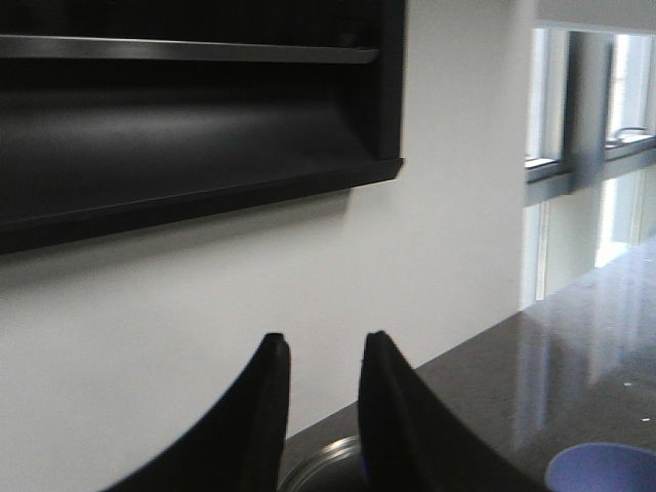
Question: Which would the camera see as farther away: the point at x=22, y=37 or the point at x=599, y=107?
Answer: The point at x=599, y=107

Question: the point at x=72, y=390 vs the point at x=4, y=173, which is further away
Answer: The point at x=72, y=390

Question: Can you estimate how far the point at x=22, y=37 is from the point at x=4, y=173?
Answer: 8.5cm

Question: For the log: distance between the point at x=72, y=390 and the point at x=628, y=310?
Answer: 85.5cm

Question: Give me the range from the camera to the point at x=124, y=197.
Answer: 34.7cm

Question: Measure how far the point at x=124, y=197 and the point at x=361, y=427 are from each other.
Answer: 29.7cm

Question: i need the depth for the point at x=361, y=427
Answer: 9.4cm

